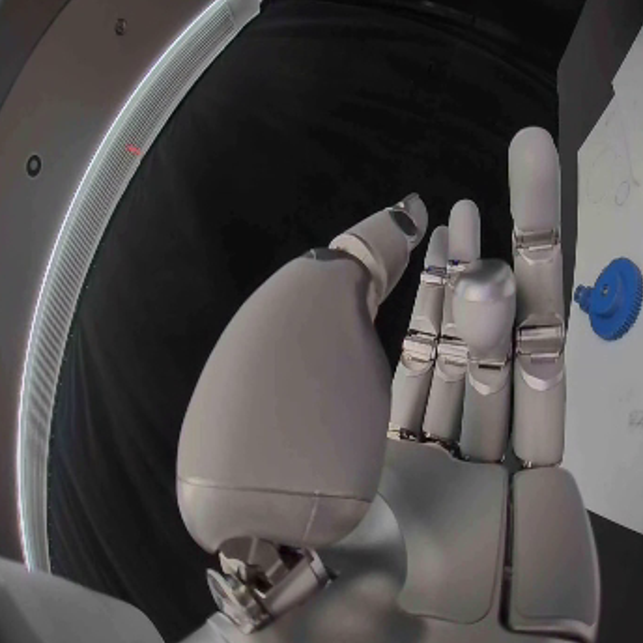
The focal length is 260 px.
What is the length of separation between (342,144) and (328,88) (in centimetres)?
25.2

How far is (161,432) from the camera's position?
694mm

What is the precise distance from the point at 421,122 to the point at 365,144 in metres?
0.184

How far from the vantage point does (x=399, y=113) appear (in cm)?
64.9

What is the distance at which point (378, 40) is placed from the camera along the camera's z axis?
29.25 inches

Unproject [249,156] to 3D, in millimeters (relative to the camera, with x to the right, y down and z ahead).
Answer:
(-265, -447, 797)

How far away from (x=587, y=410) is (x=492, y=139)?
69.5 centimetres

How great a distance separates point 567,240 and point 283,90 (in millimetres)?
1002

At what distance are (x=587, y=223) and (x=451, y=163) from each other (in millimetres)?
467

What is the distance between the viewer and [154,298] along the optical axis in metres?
0.824

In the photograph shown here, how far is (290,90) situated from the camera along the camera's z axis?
0.812 metres

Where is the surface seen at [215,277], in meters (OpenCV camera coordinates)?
(-0.320, -0.099, 0.736)

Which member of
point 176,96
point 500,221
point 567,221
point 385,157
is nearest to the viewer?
point 567,221

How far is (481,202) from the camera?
1.750 feet

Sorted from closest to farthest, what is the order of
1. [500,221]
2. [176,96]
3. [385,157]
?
[500,221]
[385,157]
[176,96]

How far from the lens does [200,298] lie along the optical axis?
743 millimetres

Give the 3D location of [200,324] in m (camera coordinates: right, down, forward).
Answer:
(-0.359, 0.012, 0.725)

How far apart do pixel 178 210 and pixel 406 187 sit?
32.45 inches

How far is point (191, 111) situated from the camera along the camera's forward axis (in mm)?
1028

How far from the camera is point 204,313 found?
0.727 m

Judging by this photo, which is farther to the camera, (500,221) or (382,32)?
(382,32)
